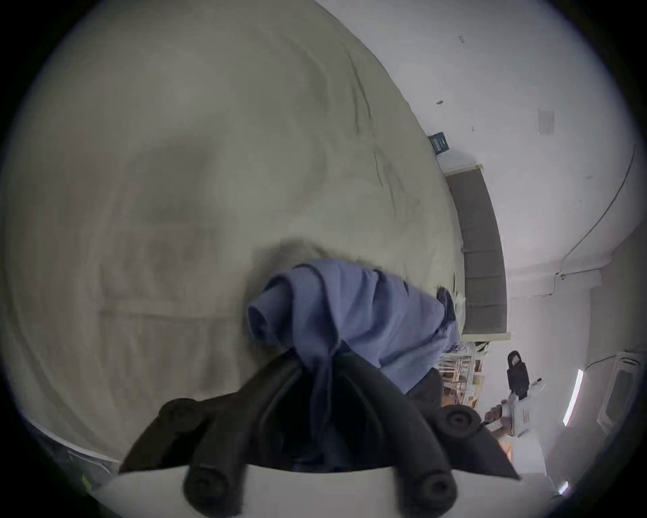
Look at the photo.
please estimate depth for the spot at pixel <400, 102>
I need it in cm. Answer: 53.0 cm
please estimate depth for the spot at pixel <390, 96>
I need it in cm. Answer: 38.1 cm
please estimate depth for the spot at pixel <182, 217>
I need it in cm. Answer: 6.5 cm
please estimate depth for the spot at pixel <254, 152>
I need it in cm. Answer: 9.1 cm
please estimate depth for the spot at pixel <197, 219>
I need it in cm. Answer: 7.0 cm
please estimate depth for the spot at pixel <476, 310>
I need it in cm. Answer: 83.9 cm
